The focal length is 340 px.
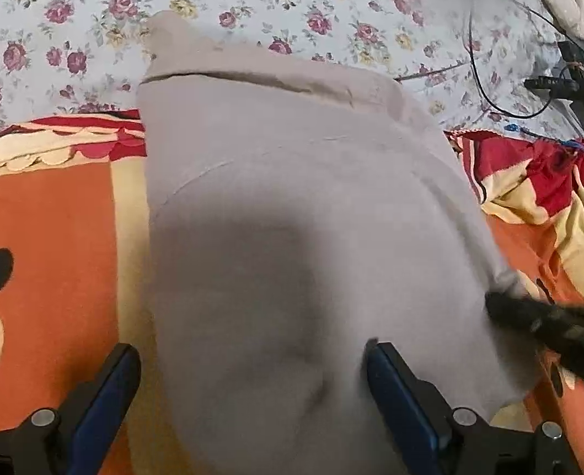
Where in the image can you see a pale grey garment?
[303, 237]

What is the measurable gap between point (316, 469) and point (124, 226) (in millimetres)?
172

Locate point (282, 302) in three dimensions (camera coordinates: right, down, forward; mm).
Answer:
(-3, 23, 120)

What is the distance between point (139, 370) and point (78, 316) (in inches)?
2.96

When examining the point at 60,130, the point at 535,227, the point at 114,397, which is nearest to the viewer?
the point at 114,397

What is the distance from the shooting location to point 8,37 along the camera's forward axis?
0.619 ft

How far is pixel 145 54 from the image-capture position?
253mm

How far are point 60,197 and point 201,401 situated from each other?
7.20 inches

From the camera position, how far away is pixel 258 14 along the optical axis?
28.1 centimetres

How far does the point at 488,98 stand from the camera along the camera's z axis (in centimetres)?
43.1

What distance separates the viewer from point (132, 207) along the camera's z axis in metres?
0.206

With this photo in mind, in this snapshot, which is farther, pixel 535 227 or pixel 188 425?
pixel 535 227

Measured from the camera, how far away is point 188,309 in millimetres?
122

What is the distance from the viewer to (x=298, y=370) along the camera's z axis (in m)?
0.109

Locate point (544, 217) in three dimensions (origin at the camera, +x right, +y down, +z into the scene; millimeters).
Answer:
(310, -28, 332)

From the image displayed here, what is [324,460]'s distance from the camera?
94mm

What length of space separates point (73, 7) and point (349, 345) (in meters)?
0.342

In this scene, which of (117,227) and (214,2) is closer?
(117,227)
